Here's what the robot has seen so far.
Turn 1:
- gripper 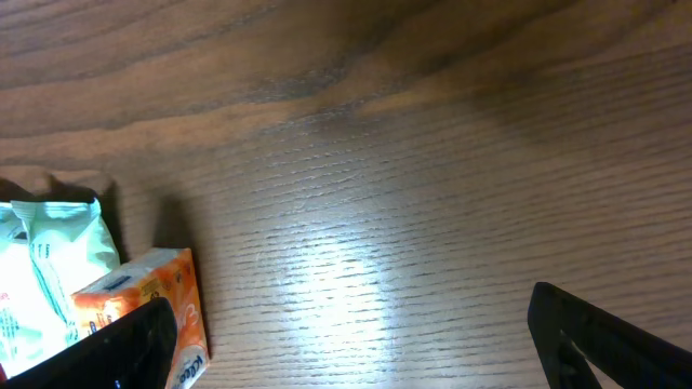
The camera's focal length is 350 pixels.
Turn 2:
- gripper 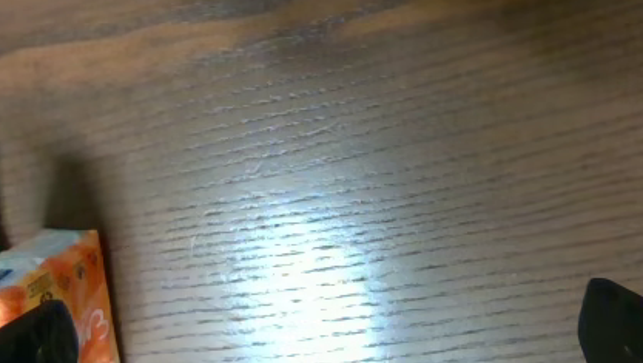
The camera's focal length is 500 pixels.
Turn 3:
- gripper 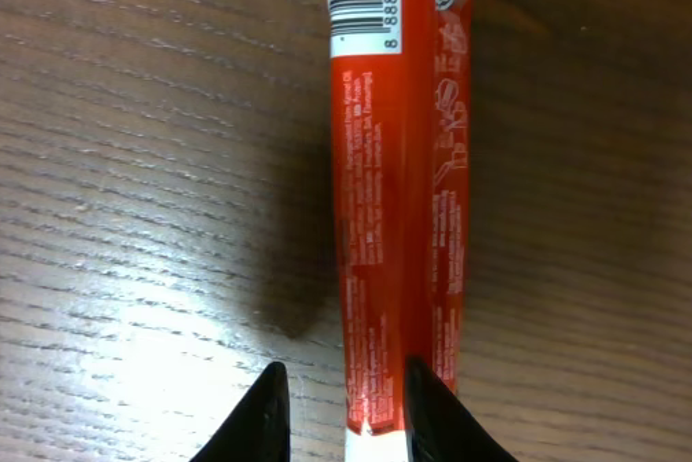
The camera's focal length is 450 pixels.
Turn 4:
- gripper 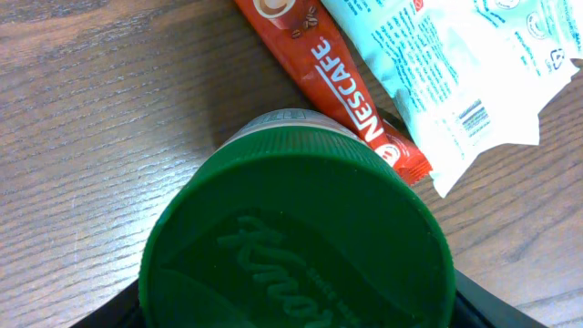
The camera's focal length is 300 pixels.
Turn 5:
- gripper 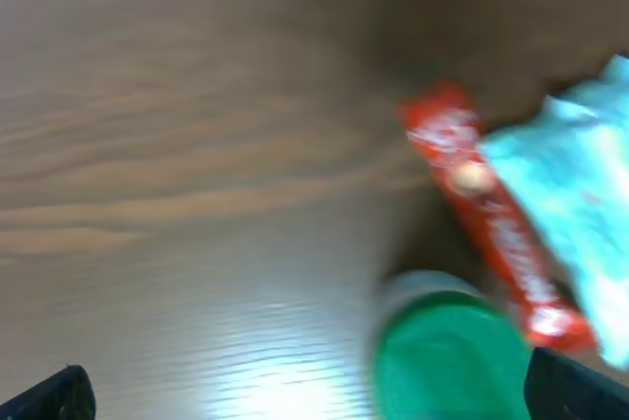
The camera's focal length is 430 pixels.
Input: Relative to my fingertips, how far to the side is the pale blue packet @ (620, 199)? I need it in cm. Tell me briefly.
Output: About 15.9 cm right.
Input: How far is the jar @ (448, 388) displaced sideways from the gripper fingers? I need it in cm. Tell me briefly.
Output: Something like 5.5 cm right.
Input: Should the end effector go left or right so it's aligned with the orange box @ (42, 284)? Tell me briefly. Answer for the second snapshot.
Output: The answer is left.
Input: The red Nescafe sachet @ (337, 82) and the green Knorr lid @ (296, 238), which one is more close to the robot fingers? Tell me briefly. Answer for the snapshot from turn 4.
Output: The green Knorr lid, it's closer.
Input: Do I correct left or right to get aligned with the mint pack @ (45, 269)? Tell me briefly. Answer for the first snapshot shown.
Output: Should be left.
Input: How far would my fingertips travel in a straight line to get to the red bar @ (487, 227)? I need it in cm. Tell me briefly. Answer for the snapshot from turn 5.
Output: Distance is 16.9 cm.
